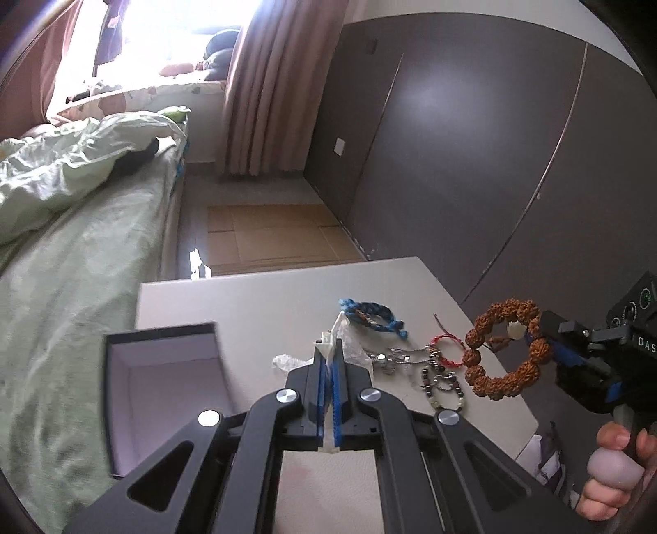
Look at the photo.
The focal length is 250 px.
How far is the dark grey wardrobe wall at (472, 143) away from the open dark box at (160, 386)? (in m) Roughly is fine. 0.89 m
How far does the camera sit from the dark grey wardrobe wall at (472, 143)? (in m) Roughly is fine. 0.59 m
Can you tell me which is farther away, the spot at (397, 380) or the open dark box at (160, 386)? the spot at (397, 380)
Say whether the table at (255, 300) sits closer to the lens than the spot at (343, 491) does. no
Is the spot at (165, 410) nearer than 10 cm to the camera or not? no
